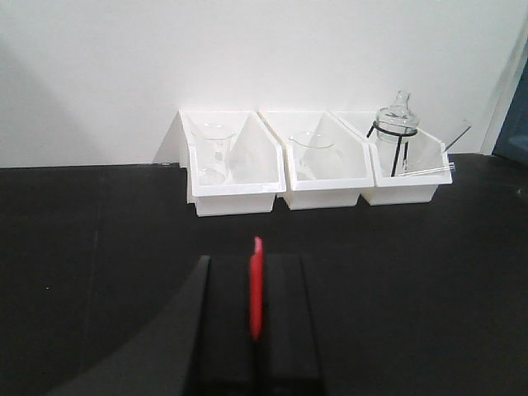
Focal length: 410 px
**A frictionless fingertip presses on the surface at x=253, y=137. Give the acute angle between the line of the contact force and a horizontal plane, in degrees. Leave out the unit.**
11

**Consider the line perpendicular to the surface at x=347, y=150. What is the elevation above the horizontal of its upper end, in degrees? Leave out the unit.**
14

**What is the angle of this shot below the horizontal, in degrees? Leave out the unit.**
31

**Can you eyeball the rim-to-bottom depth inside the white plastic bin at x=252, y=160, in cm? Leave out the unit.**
10.6

